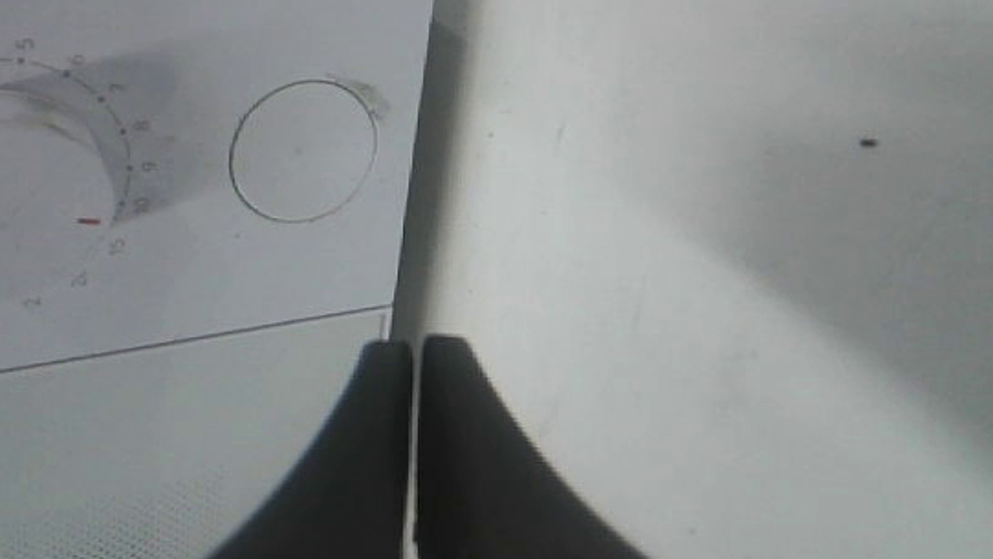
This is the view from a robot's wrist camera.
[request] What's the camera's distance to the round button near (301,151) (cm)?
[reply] Roughly 20.8 cm
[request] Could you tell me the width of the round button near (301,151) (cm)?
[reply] Roughly 3.4 cm
